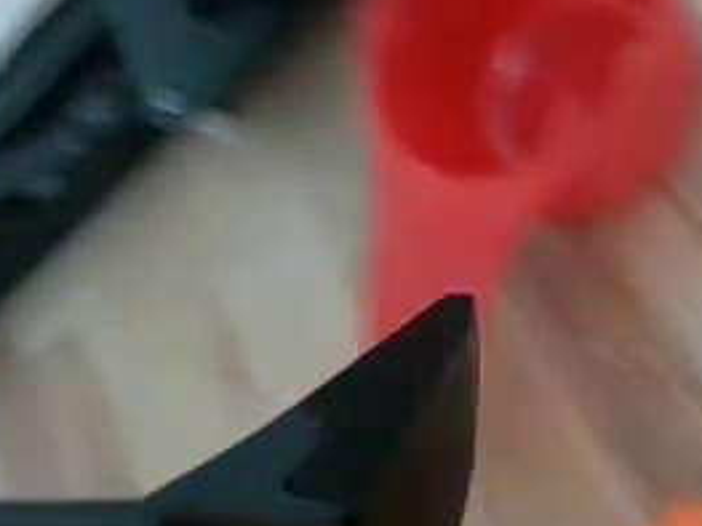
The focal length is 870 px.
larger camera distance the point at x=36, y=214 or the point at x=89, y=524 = point at x=36, y=214
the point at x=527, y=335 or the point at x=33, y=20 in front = point at x=527, y=335
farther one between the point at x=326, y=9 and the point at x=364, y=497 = point at x=326, y=9
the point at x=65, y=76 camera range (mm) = 349
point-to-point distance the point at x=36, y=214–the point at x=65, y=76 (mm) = 54
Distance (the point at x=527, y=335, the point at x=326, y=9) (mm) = 142
